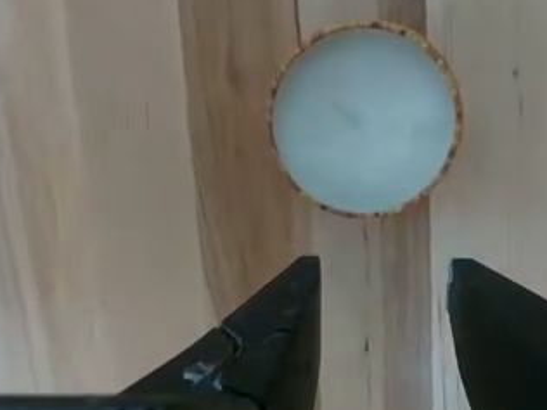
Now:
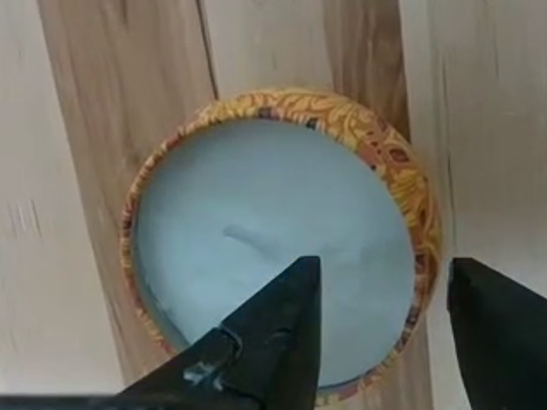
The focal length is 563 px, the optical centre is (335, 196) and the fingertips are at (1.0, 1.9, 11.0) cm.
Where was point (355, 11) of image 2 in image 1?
out of view
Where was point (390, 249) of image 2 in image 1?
[436, 124]
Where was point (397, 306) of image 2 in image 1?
[434, 159]
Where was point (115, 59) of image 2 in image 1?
[228, 3]
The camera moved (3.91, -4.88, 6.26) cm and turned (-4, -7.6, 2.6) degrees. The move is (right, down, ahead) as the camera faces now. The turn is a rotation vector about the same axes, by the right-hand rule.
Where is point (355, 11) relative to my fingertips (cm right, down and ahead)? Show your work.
In image 1: out of view, so can't triangulate
Depth by eye ≈ 12.4 cm
Right of the camera = (x − centre x) × depth / focal length = (355 − 335) × 12.4 / 563 = 0.4 cm
Down from the camera = (y − centre y) × depth / focal length = (11 − 196) × 12.4 / 563 = -4.1 cm
From the fingertips = (right, down, depth) − fingertips = (0.4, -4.1, 12.4) − (1.0, 1.9, 11.0) = (-0.6, -6.0, 1.4) cm
Would closing now pinch that exact spot? no
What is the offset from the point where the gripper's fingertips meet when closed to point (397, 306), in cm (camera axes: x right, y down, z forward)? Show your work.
In image 1: (434, 159)
Lens distortion: small
Without the rotation = (434, 159) rotated by (4, 7.6, -2.6) degrees = (512, 111)
Parallax in y = 111 − 306 = -195 px
Pixels from centre = 111 − 196 = -85 px
Depth = (focal length × move down − pixels from centre × move ahead) / parallax = (563 × (-4.88) − (-85) × 6.26) / (-195) = (-2747.44 − (-532.1)) / (-195) = -2215.34 / (-195) = 11.4 cm
Right of the camera = (x − centre x) × depth / focal length = (397 − 335) × 11.4 / 563 = 1.3 cm
Down from the camera = (y − centre y) × depth / focal length = (306 − 196) × 11.4 / 563 = 2.2 cm
From the fingertips = (right, down, depth) − fingertips = (1.3, 2.2, 11.4) − (1.0, 1.9, 11.0) = (0.3, 0.3, 0.4) cm
Would closing now pinch that exact spot? yes
